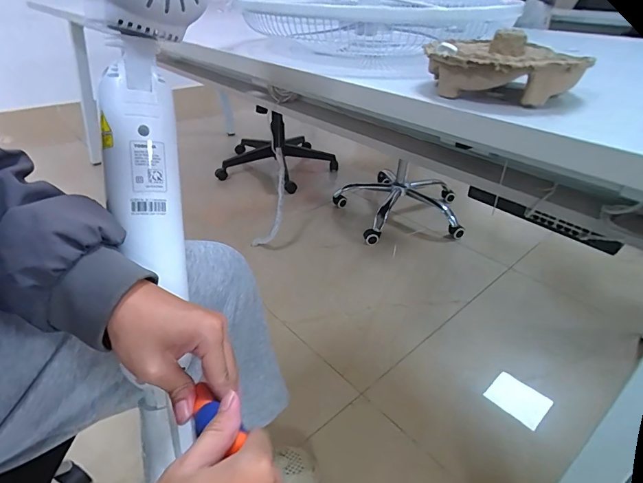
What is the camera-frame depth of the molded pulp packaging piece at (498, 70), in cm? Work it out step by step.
Edge pixels: (423, 46), (593, 65)
True span across the view: about 16.8 cm
Apparent span = sqrt((593 - 423)^2 + (65 - 46)^2) = 171 px
Focal length: about 390 px
Depth = focal length * true span / apparent span = 390 * 16.8 / 171 = 38.3 cm
